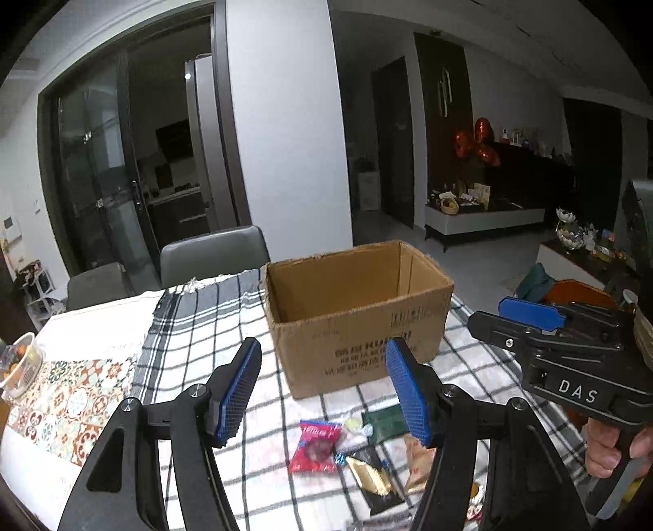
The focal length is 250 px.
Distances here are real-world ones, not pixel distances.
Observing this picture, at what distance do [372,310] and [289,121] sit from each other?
1271 mm

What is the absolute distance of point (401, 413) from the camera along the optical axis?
284 mm

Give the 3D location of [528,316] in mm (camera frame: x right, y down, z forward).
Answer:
(151, 28, 139)

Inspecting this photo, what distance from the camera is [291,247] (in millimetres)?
1526

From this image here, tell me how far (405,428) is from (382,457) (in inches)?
1.88

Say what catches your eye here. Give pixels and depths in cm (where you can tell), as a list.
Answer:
- dark green packet [383, 420]: 27.9 cm
- gold-and-black packet [369, 474]: 20.9 cm
- open cardboard box [355, 310]: 26.5 cm
- red packet [316, 447]: 24.6 cm
- patterned runner [65, 404]

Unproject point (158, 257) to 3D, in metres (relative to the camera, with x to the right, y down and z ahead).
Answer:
(-1.116, -0.142, 1.433)

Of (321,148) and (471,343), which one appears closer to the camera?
(471,343)

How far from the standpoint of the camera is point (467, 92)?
179.7 cm

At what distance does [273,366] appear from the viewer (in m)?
0.394

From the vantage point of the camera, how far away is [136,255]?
4.534 feet

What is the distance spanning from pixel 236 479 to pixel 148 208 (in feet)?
11.831

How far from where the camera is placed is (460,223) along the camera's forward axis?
210.8 centimetres

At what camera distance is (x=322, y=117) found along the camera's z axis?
118.0 centimetres

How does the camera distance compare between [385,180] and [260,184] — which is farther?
[385,180]

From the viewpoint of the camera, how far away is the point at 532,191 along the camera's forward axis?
2.323 meters

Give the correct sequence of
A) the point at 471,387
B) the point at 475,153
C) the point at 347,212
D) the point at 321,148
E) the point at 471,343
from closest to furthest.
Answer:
the point at 471,387 → the point at 471,343 → the point at 321,148 → the point at 347,212 → the point at 475,153

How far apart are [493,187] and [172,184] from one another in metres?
4.153
